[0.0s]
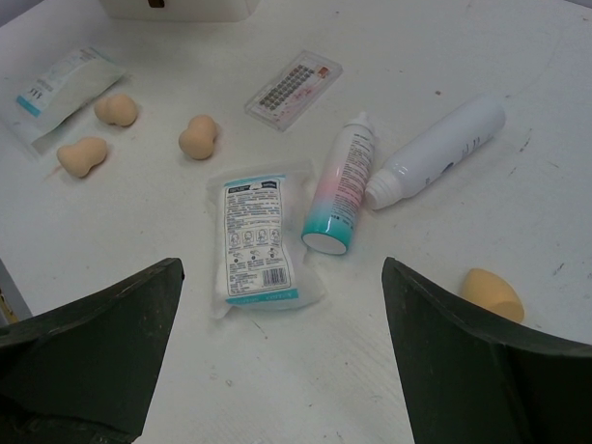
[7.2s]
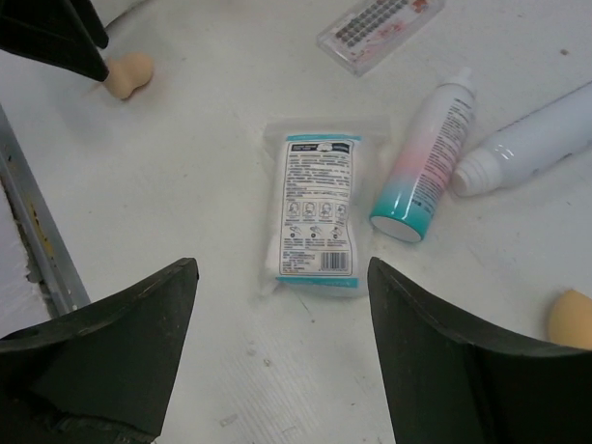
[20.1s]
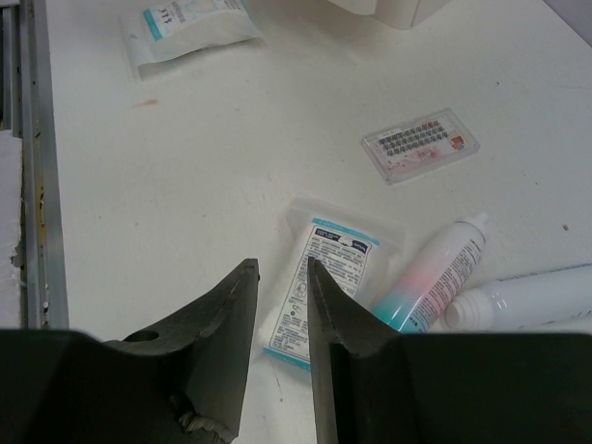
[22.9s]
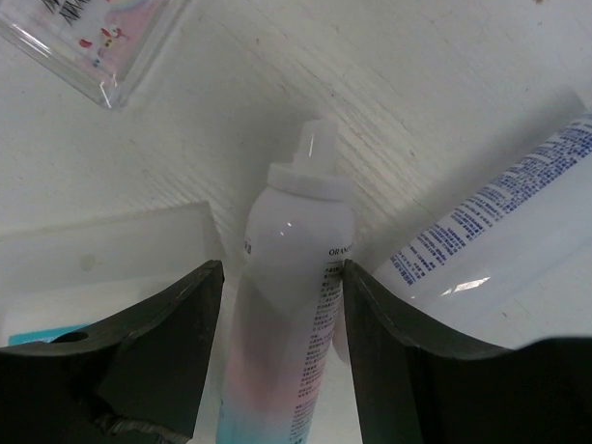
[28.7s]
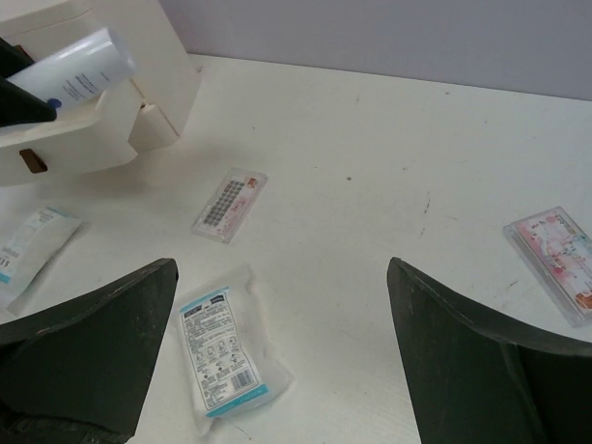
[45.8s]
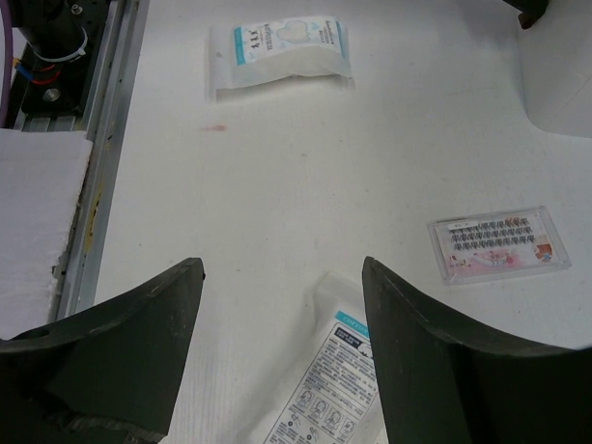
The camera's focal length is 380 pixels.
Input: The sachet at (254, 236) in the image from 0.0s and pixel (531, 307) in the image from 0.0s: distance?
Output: around 239mm
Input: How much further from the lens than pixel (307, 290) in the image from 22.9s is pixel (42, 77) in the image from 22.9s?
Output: around 21mm
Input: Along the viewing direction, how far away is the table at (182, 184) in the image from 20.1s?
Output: around 394mm
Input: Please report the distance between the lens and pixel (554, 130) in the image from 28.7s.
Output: around 470mm
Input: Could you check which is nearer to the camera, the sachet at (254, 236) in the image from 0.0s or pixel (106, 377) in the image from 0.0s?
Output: pixel (106, 377) in the image from 0.0s
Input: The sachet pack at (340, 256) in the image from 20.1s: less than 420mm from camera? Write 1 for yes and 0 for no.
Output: 1
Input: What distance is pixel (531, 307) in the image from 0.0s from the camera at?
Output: around 306mm
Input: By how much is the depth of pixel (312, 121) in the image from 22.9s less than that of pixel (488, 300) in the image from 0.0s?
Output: 113mm
